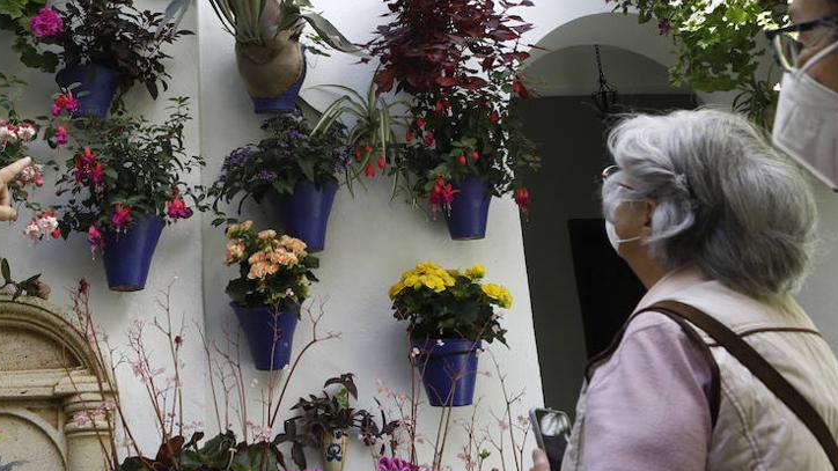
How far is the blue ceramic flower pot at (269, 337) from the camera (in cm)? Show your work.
Edge pixels: (265, 306), (265, 371)
Physical size ≈ 22.0 cm
Size in pixels = 371 − 306 = 65 px
Focal length ≈ 1130 px
Distance from the camera = focal length × physical size / size in pixels = 1130 × 22.0 / 65 = 382.5 cm
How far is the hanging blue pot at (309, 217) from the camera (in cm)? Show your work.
Edge pixels: (307, 182), (308, 250)
Physical size ≈ 23.8 cm
Size in pixels = √((308 − 307)² + (250 − 182)²) = 68 px
Distance from the camera = focal length × physical size / size in pixels = 1130 × 23.8 / 68 = 395.5 cm
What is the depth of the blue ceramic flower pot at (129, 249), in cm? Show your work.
Edge pixels: (146, 214), (121, 292)
Physical size ≈ 27.5 cm
Size in pixels = √((146 − 121)² + (292 − 214)²) = 82 px
Distance from the camera = focal length × physical size / size in pixels = 1130 × 27.5 / 82 = 379.0 cm
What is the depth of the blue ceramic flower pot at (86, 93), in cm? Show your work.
Edge pixels: (56, 83), (119, 83)
Physical size ≈ 22.4 cm
Size in pixels = 119 − 56 = 63 px
Distance from the camera = focal length × physical size / size in pixels = 1130 × 22.4 / 63 = 401.8 cm
